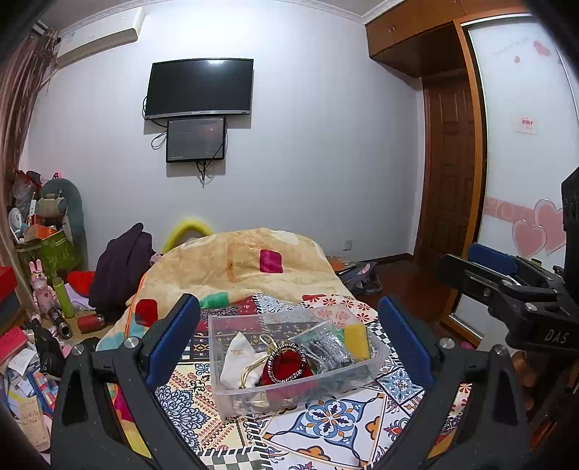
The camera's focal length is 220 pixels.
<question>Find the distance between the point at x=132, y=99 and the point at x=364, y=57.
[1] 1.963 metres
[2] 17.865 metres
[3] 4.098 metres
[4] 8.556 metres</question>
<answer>[1] 1.963 metres</answer>
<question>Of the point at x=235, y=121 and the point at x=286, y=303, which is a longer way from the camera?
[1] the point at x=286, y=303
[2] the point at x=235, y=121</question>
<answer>[2] the point at x=235, y=121</answer>
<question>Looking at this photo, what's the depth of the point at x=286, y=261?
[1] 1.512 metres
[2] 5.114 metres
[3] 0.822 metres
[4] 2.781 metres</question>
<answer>[3] 0.822 metres</answer>
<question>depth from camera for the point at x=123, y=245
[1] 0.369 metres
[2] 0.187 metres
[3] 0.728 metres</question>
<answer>[3] 0.728 metres</answer>
